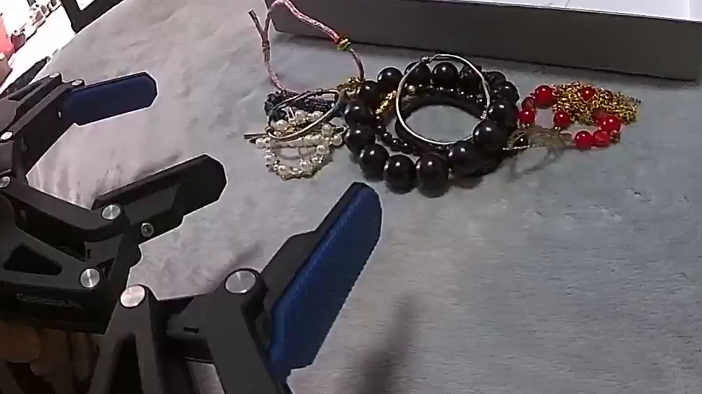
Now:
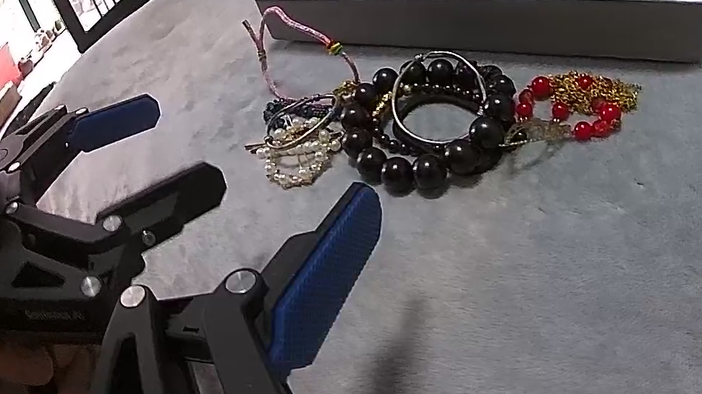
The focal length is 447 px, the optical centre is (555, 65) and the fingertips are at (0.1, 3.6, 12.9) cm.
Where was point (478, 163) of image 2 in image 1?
[479, 165]
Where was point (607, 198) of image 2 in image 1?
[604, 205]
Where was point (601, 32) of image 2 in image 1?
[602, 44]
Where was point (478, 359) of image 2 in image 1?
[471, 355]
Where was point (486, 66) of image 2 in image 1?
[491, 71]
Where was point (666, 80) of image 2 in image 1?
[665, 95]
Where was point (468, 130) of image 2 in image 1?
[472, 133]
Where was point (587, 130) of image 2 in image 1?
[588, 139]
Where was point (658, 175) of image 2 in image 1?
[654, 185]
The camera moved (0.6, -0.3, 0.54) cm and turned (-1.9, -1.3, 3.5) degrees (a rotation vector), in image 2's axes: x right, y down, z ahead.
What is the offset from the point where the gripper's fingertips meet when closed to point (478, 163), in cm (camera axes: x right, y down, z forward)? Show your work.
In image 1: (479, 165)
Lens distortion: small
Without the rotation = (479, 165) rotated by (1.9, 1.3, -3.5) degrees = (496, 153)
Parallax in x = 496 − 478 = 18 px
Pixels from centre = 496 − 555 = -59 px
Depth = (focal length × move right − pixels from centre × move ahead) / parallax = (447 × 0.6 − (-59) × 0.54) / 18 = (268.2 − (-31.86)) / 18 = 300.06 / 18 = 16.7 cm
Right of the camera ≈ -3.0 cm
Down from the camera ≈ 3.8 cm
Offset = (right, down, depth) − fingertips = (-3.0, 3.8, 16.7) − (0.1, 3.6, 12.9) = (-3.1, 0.2, 3.8) cm
Would the fingertips close on that exact spot? no
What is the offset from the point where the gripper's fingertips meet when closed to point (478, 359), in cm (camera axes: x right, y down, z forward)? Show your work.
In image 1: (471, 355)
Lens distortion: too large to triangulate
Depth ≈ 11.6 cm
Right of the camera ≈ -2.4 cm
Down from the camera ≈ 9.2 cm
Offset = (right, down, depth) − fingertips = (-2.4, 9.2, 11.6) − (0.1, 3.6, 12.9) = (-2.5, 5.6, -1.3) cm
Would the fingertips close on that exact spot? no
